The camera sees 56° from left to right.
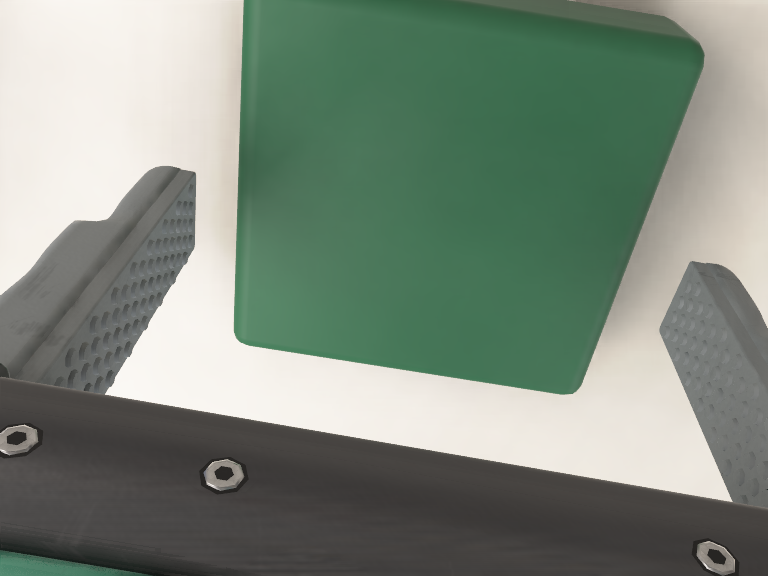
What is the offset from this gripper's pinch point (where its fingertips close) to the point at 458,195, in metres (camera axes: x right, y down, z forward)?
(0.006, -0.014, 0.006)

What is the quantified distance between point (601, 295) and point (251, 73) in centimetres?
10.1

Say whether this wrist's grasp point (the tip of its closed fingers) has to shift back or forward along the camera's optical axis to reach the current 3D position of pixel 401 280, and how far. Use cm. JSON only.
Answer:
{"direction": "forward", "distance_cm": 2.0}

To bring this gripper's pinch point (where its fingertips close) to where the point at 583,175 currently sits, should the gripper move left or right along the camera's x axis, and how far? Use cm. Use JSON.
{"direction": "right", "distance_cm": 3.4}

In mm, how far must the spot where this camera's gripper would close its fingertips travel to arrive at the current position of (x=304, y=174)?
37

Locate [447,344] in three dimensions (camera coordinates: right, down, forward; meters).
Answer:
(0.017, 0.015, 0.194)

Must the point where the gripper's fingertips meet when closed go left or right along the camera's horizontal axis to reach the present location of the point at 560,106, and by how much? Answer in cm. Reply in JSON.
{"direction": "right", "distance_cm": 2.7}

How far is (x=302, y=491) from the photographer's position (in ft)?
0.23

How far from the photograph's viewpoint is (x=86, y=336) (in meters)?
0.11

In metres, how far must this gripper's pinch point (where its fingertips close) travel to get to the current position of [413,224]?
0.01

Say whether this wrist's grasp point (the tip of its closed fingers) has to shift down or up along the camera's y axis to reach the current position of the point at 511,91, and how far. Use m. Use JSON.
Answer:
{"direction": "up", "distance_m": 0.035}

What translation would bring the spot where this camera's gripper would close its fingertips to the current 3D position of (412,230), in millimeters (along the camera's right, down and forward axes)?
(-5, -6, 12)

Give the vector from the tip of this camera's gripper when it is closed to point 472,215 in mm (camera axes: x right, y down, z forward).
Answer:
(9, -10, 8)

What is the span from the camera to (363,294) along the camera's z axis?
187 millimetres

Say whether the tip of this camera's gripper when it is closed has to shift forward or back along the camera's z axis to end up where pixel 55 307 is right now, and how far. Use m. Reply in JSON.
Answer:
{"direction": "back", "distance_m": 0.056}

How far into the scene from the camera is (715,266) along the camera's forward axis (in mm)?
157

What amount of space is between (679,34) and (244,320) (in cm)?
12.6

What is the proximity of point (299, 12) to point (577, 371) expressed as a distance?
0.383 feet

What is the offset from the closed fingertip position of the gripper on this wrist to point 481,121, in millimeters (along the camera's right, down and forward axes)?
(10, -29, -5)

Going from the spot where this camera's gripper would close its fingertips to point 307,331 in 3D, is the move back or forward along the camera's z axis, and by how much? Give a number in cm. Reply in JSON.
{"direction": "forward", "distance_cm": 3.1}
